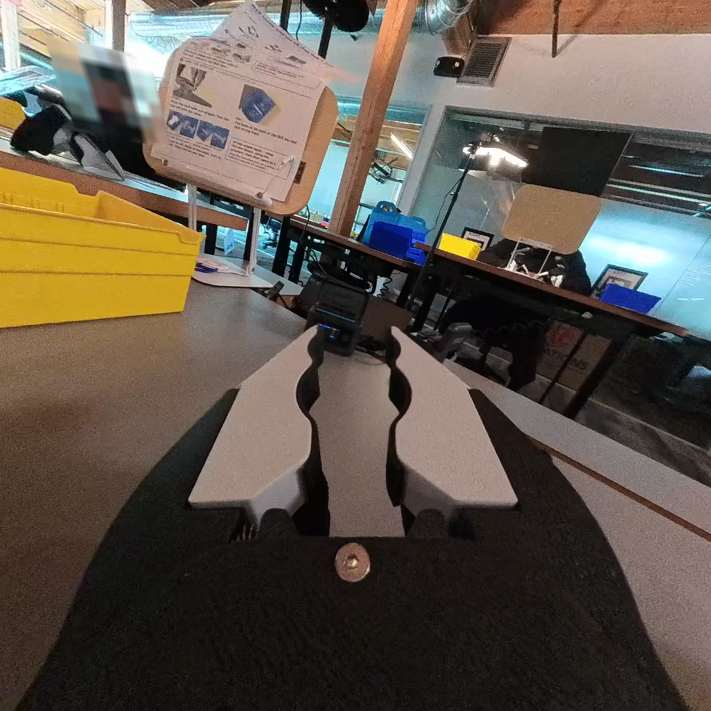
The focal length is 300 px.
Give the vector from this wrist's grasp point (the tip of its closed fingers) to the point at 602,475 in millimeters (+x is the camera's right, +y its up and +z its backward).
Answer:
(292, -154, -198)

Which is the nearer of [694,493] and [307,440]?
[307,440]

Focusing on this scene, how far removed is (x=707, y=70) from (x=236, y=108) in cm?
403.2

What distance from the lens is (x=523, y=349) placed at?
177.3 cm

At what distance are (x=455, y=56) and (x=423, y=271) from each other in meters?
3.39

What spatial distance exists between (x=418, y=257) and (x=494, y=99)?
2.66m

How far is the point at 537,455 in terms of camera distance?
73mm

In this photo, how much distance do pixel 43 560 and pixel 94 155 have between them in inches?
31.39

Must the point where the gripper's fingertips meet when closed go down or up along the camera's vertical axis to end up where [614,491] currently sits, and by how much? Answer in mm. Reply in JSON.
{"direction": "down", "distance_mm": 162}

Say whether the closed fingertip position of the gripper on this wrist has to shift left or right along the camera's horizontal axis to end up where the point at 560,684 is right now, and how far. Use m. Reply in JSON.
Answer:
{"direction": "right", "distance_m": 0.027}

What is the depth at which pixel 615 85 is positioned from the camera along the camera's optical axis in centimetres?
269.3

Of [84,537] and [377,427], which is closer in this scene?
[84,537]

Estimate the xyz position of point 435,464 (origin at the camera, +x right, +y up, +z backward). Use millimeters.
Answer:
(19, -26, -71)

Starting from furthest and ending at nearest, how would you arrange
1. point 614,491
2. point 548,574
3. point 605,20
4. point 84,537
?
1. point 605,20
2. point 614,491
3. point 84,537
4. point 548,574

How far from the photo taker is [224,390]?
0.889 feet

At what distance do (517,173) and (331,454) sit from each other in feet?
5.92

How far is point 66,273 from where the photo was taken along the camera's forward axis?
0.27 metres

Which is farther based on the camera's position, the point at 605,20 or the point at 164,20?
the point at 164,20

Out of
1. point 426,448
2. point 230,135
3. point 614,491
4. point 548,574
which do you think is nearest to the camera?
point 548,574

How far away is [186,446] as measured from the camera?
7.6 centimetres

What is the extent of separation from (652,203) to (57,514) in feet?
13.73

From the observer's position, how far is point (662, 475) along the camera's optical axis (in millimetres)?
404

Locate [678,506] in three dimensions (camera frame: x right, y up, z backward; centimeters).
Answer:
(37.1, -17.3, -34.3)

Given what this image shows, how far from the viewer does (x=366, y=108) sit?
257.2cm

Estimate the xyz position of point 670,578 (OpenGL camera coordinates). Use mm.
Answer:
(247, -174, -234)

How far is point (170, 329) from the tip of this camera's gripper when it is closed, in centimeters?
28.5

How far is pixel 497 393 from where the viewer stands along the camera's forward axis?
1.626 feet
